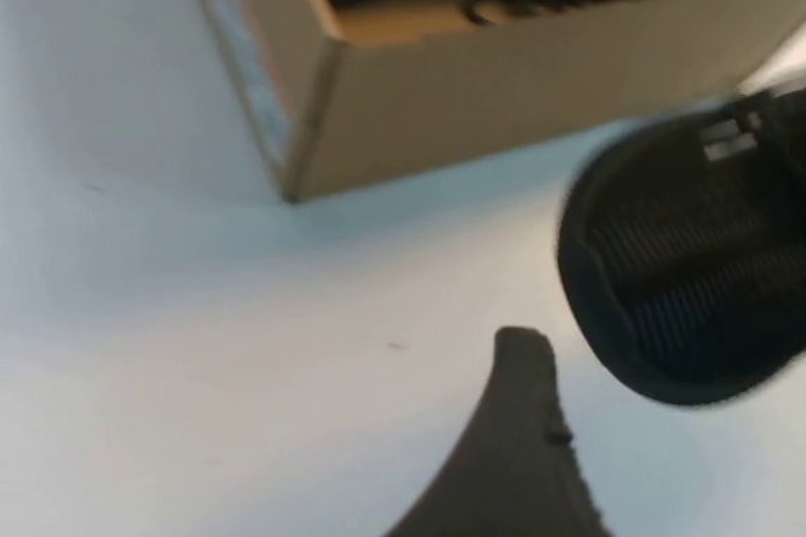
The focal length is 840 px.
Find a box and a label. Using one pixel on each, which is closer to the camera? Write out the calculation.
Box: at (388, 89), depth ≈ 34.7 cm
Label: at (230, 10), depth ≈ 41.5 cm
Comparison: 34.7 < 41.5
Closer: box
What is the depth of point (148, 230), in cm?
38.9
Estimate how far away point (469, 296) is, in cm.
41.9
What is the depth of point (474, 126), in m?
0.42
